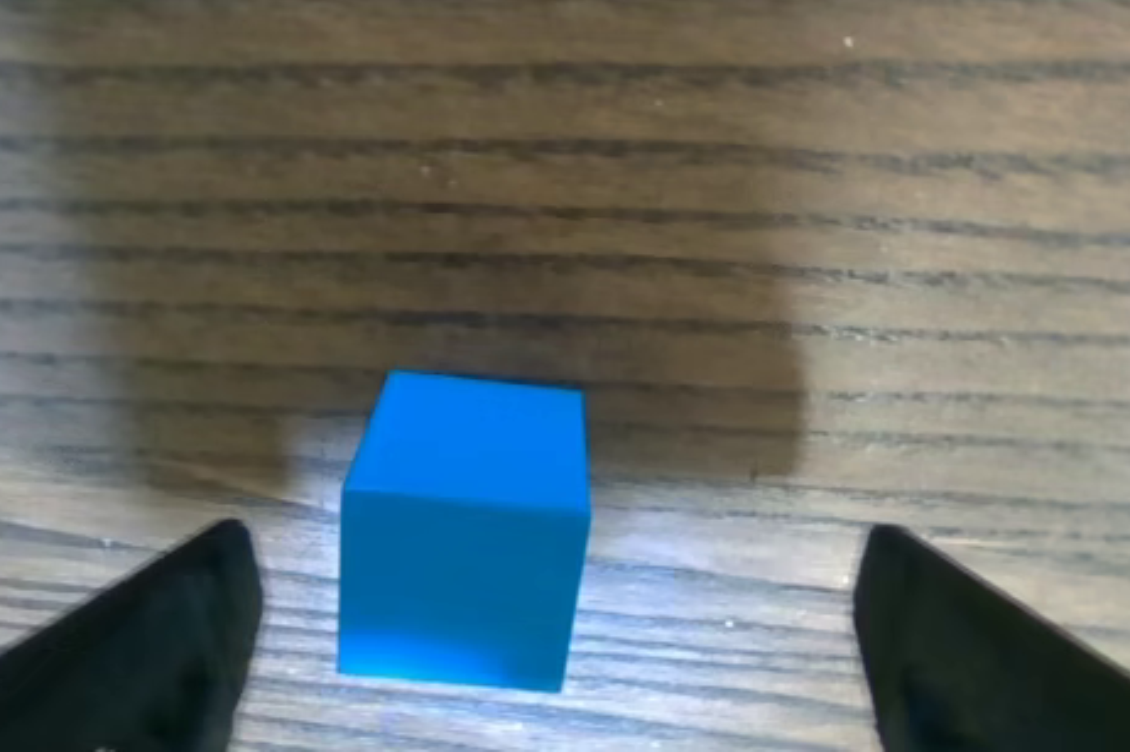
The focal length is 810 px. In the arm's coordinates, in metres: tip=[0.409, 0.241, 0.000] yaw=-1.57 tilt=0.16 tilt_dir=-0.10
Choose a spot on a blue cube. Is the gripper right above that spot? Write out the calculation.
Blue cube: at (466, 486)
Spot straight below the gripper: (555, 565)
Gap right in the picture ≈ -0.010 m
Gap up in the picture ≈ 0.017 m
Picture right, in the arm's axes = (cos(yaw), sin(yaw)) = (cos(-1.57), sin(-1.57)) = (0.001, -1.000)
Picture up, in the arm's axes = (-sin(yaw), cos(yaw)) = (1.000, 0.001)
Move = gap right × picture right + gap up × picture up = -0.010 × (0.001, -1.000) + 0.017 × (1.000, 0.001) = (0.017, 0.010) m
Target = tip + move = (0.409, 0.241) + (0.017, 0.010) = (0.426, 0.251) m
Distance to move = √(0.017² + 0.010²) = 0.01972 m
Lined up (within 0.02 m)? 0.01972 < 0.02, so yes
